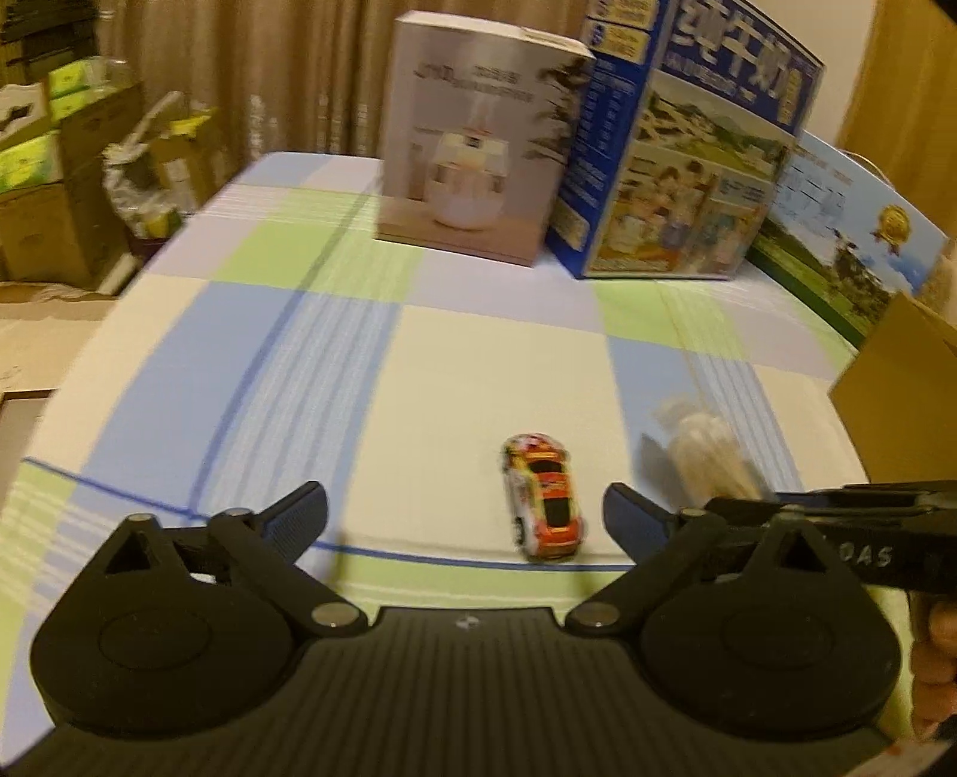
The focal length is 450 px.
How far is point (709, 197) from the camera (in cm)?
33.2
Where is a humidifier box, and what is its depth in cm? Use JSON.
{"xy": [483, 103], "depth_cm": 26.5}
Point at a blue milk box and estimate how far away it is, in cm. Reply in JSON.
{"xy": [699, 95], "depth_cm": 25.2}
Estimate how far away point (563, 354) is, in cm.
29.1
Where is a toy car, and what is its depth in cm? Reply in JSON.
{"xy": [549, 527], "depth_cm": 17.9}
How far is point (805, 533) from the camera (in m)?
0.071
